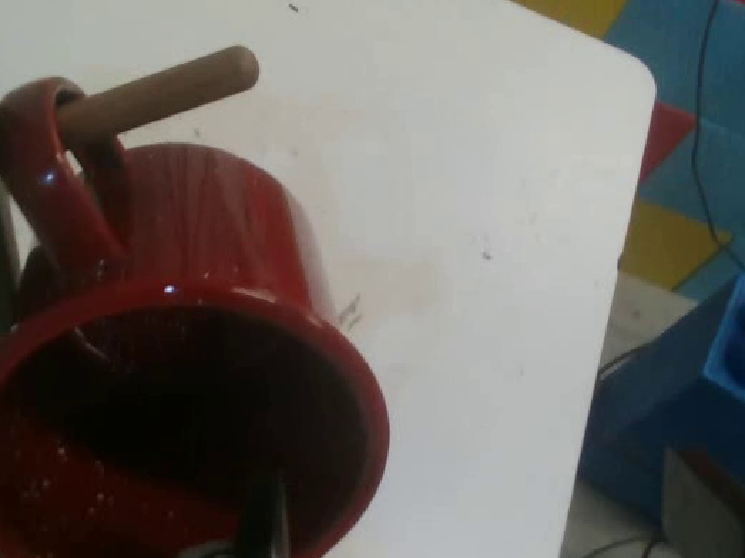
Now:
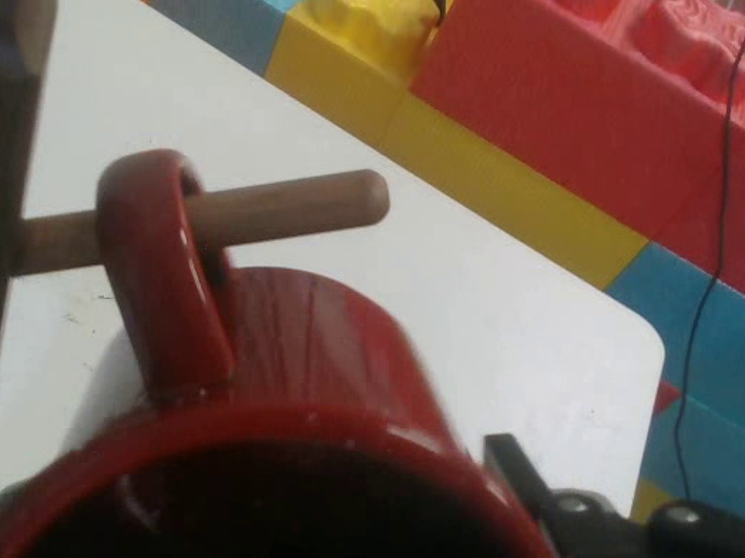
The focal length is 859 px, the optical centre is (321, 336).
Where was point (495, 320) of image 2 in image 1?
[481, 87]
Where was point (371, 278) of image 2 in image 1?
[354, 66]
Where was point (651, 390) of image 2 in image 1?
[642, 130]
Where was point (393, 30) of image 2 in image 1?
out of view
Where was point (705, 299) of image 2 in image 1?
[712, 17]
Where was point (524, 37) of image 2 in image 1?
out of view
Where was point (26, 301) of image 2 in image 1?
hidden
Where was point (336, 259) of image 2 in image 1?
[318, 53]
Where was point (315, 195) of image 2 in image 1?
[203, 79]
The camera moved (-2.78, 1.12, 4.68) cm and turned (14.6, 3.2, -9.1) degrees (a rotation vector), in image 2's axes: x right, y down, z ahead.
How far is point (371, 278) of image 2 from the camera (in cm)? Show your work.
Match in image 1: (354, 66)
Lens distortion: small
Corrected for the turn = (354, 66) rotated by (-14.6, -3.2, 9.1) degrees = (329, 297)
Disparity in x = 329 − 371 = -42 px
Pixels from centre = 329 − 321 = 8 px
Depth = (focal length × move right − pixels from centre × move ahead) ÷ disparity = (859 × (-2.78) − 8 × 4.68) ÷ (-42) = (-2388.02 − 37.44) ÷ (-42) = -2425.46 ÷ (-42) = 57.7 cm
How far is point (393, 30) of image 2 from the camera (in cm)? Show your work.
Match in image 1: out of view, so can't triangulate
Estimated depth ≈ 91.3 cm
